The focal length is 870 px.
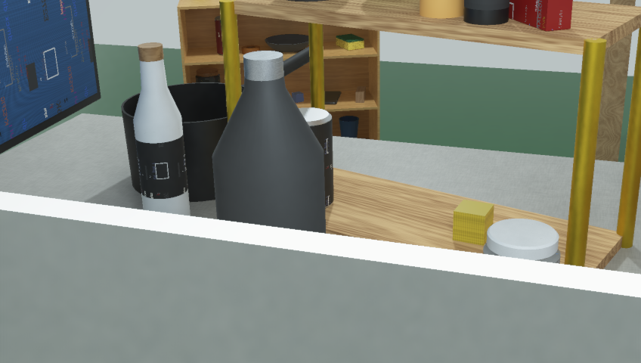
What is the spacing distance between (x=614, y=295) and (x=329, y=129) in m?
0.75

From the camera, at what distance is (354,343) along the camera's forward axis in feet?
1.30

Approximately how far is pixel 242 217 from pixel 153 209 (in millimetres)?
473

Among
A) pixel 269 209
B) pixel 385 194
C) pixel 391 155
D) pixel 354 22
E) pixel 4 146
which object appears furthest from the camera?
pixel 391 155

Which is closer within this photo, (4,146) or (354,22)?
(354,22)

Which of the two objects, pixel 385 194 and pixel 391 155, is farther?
pixel 391 155

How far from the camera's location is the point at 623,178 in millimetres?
1002

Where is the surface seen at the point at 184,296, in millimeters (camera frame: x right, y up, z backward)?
(-66, -56, -421)

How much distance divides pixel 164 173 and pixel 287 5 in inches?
10.45

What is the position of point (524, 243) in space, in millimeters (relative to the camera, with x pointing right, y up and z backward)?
(187, -57, -792)

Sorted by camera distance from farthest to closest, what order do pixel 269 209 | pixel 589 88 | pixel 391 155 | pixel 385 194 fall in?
1. pixel 391 155
2. pixel 385 194
3. pixel 589 88
4. pixel 269 209

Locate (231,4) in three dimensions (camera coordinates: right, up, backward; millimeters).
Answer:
(-106, 211, -1029)

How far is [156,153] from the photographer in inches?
42.38

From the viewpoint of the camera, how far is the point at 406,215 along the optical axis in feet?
3.59

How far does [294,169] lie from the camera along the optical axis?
647 millimetres

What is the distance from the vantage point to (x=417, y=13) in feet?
3.06

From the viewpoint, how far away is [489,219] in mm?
1016

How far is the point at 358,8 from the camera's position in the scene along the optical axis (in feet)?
3.17

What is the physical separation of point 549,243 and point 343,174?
0.48 meters

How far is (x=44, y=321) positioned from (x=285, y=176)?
23.5 centimetres

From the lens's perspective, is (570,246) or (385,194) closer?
(570,246)

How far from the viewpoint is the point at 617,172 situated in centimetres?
125.1

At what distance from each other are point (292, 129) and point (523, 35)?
301 mm
